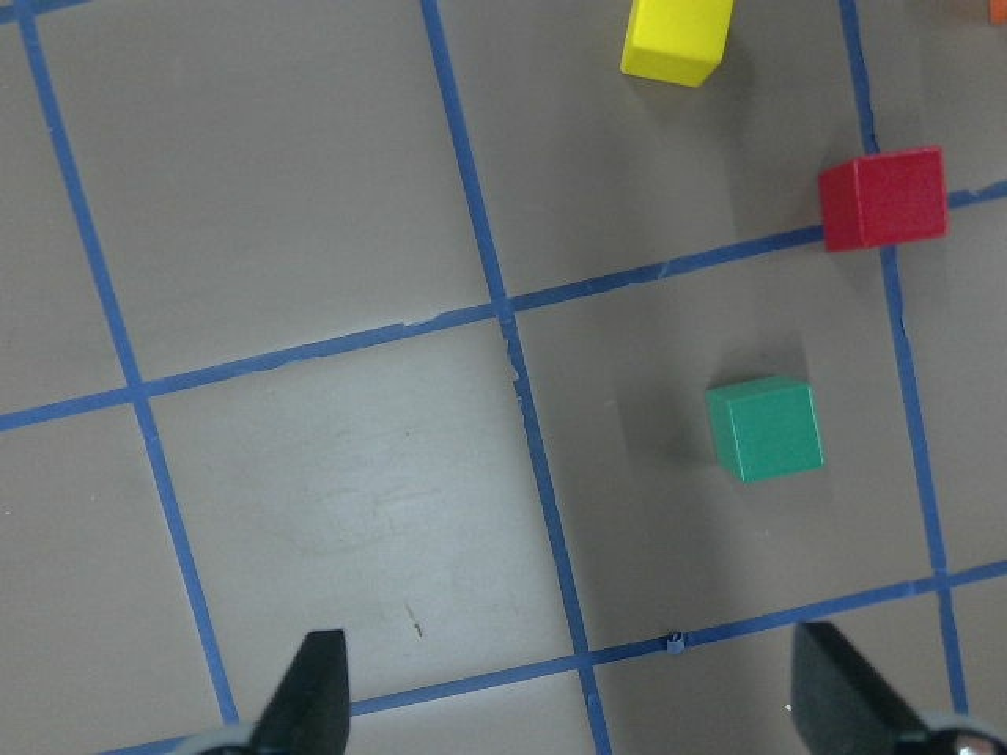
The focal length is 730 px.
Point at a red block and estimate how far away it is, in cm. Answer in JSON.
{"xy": [883, 200], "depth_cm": 40.1}
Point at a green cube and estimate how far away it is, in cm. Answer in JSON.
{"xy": [763, 423], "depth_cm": 41.3}
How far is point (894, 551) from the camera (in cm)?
47.4
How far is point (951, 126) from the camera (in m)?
0.444
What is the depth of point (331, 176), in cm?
44.7
